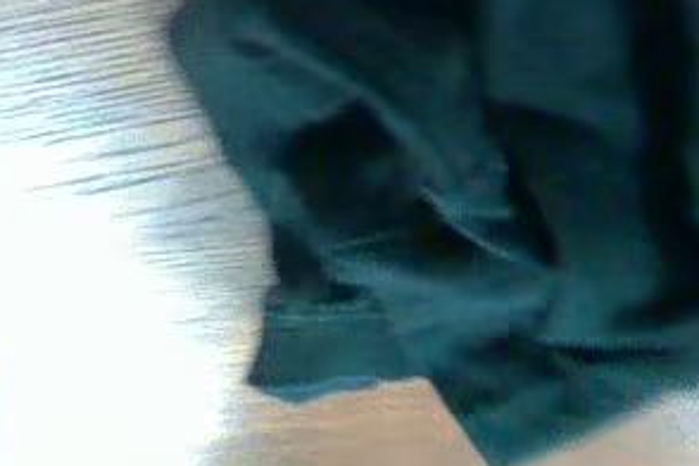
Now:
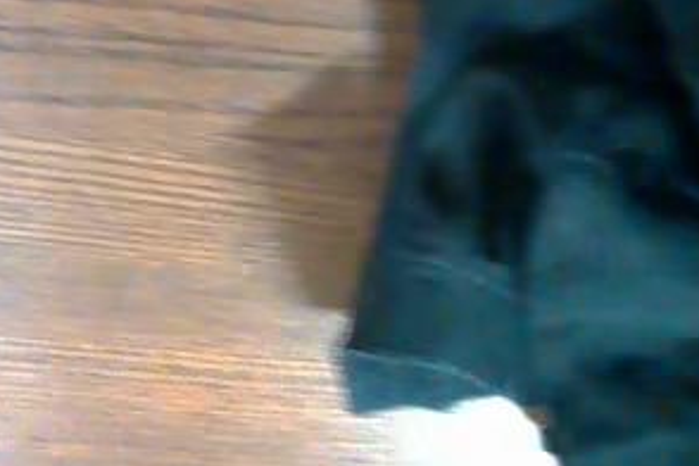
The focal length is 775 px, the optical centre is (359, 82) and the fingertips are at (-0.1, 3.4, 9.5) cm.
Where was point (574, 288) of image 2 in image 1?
[414, 308]
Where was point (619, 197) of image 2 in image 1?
[413, 247]
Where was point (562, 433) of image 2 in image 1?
[451, 402]
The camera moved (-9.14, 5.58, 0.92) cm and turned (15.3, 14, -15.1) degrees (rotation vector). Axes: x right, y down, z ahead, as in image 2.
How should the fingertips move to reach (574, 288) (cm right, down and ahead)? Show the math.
In image 1: (414, 308)
Lens distortion: small
Corrected for the turn = (414, 308) rotated by (-15.3, -14, 15.1) degrees = (118, 546)
Disparity in x = 118 - 574 = -456 px
Pixels from centre = 118 - 359 = -241 px
Depth = (focal length * move right - pixels from centre * move ahead) / disparity = (775 * (-9.14) - (-241) * 0.92) / (-456) = (-7083.5 - (-221.72)) / (-456) = -6861.78 / (-456) = 15.0 cm
Right of the camera = (x - centre x) * depth / focal length = (574 - 359) * 15.0 / 775 = 4.2 cm
Down from the camera = (y - centre y) * depth / focal length = (288 - 82) * 15.0 / 775 = 4.0 cm
From the fingertips = (right, down, depth) - fingertips = (4.2, 4.0, 15.0) - (-0.1, 3.4, 9.5) = (4.3, 0.6, 5.5) cm
Between the fingers? no
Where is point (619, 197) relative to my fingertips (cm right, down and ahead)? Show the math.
In image 1: (413, 247)
Lens distortion: small
Corrected for the turn = (413, 247) rotated by (-15.3, -14, 15.1) degrees = (138, 470)
Disparity in x = 138 - 619 = -481 px
Pixels from centre = 138 - 359 = -221 px
Depth = (focal length * move right - pixels from centre * move ahead) / disparity = (775 * (-9.14) - (-221) * 0.92) / (-481) = (-7083.5 - (-203.32)) / (-481) = -6880.18 / (-481) = 14.3 cm
Right of the camera = (x - centre x) * depth / focal length = (619 - 359) * 14.3 / 775 = 4.8 cm
Down from the camera = (y - centre y) * depth / focal length = (197 - 82) * 14.3 / 775 = 2.1 cm
From the fingertips = (right, down, depth) - fingertips = (4.8, 2.1, 14.3) - (-0.1, 3.4, 9.5) = (4.9, -1.3, 4.8) cm
Between the fingers? no
